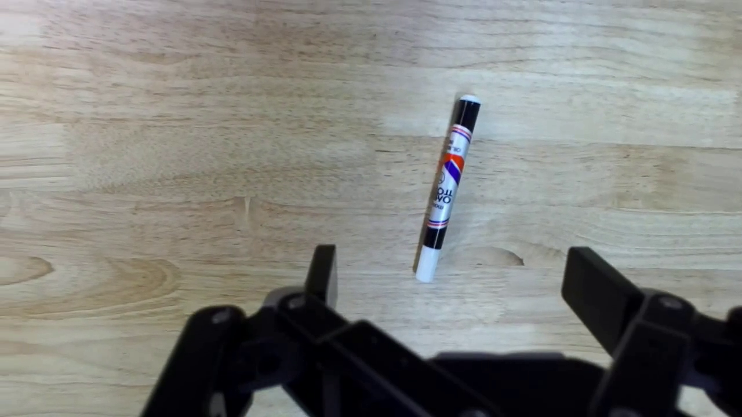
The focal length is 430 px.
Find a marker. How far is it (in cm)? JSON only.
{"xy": [449, 180], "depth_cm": 32.0}
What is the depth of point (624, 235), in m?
0.35
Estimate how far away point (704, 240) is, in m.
0.36
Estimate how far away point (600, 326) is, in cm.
13.5
